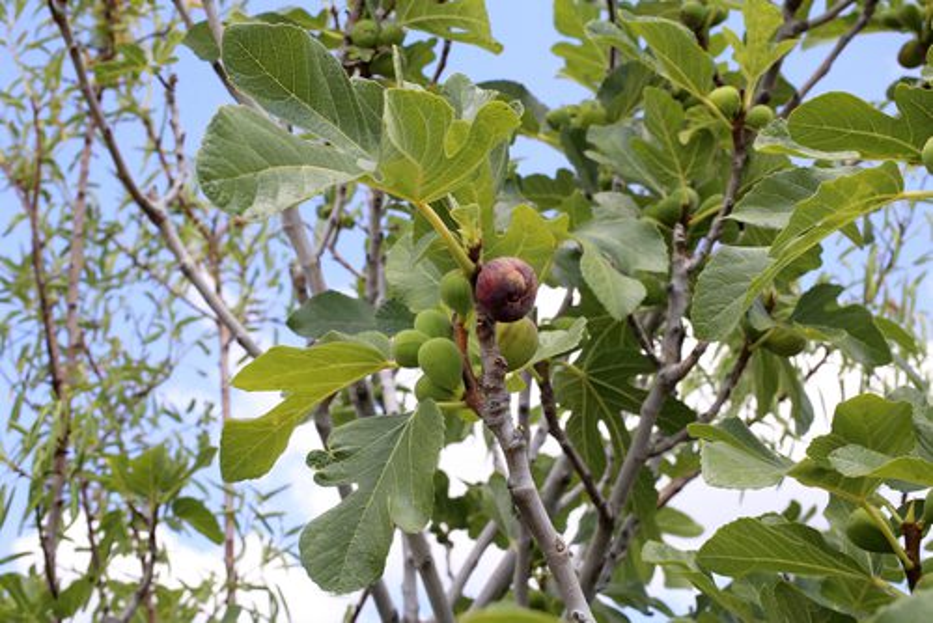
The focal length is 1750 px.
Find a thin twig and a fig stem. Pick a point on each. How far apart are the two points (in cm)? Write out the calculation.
Thin twig: pixel (568, 444), depth ~ 131.2 cm
Fig stem: pixel (448, 237), depth ~ 101.3 cm
Offset in the image plane ~ 16.7 cm
Depth offset = 131.2 - 101.3 = 29.9 cm
Total distance = sqrt(offset in the image plane**2 + depth offset**2) = sqrt(16.7**2 + 29.9**2) = 34.2 cm
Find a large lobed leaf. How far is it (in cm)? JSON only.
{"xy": [375, 495], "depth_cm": 106.2}
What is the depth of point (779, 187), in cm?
112.8
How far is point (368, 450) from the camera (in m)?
1.076
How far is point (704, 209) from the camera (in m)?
1.423
